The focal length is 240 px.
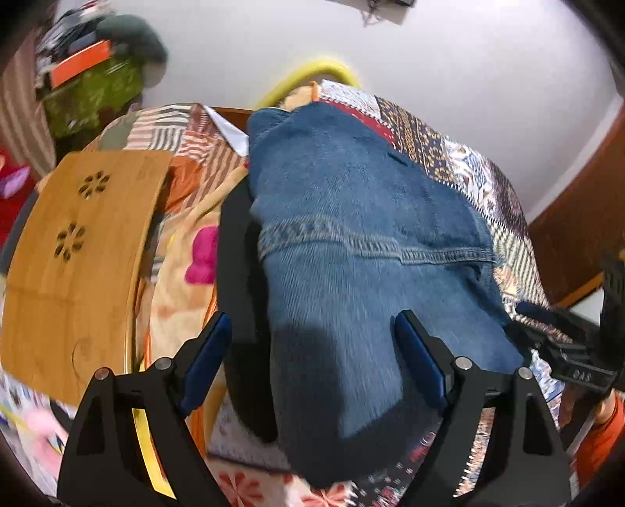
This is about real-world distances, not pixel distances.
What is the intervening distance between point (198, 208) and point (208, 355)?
29.6 centimetres

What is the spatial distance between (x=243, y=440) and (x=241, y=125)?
2.208 feet

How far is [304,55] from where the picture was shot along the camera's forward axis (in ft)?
2.762

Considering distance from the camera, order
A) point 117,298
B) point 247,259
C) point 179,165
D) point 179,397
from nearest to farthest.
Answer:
point 179,397 → point 247,259 → point 117,298 → point 179,165

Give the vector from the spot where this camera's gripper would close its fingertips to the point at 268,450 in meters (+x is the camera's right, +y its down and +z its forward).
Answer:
(-0.036, 0.125, 0.010)

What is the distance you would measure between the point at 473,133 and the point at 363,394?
158.9cm

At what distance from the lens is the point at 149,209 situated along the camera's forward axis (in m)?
0.341

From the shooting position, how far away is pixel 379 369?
0.293ft

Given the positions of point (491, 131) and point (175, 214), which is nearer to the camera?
point (175, 214)

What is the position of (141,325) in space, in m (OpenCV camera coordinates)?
(-0.248, 0.107, 0.268)

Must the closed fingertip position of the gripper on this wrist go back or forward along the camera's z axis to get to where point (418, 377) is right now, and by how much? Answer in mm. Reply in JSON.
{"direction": "back", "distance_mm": 52}

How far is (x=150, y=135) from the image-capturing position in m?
0.487

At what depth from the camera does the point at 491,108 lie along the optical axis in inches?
36.05

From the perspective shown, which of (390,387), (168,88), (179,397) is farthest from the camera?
(168,88)

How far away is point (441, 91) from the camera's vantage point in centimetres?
91.8

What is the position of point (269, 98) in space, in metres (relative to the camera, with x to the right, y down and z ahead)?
(-0.227, -0.777, 1.030)

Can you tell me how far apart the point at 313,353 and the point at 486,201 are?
0.577m

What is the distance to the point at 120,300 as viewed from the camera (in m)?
0.252

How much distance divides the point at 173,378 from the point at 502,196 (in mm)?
727

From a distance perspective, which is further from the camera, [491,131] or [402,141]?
[491,131]

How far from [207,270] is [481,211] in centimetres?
54.3

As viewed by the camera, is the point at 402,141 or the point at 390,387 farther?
the point at 402,141

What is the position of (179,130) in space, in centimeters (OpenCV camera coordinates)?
(-36.4, -32.7, 51.6)

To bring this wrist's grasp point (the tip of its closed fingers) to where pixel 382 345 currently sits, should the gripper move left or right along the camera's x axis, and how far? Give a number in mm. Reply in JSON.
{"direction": "right", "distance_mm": 30}

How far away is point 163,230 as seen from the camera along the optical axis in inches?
16.02

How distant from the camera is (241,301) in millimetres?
148

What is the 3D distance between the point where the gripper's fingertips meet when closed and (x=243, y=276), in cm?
5.7
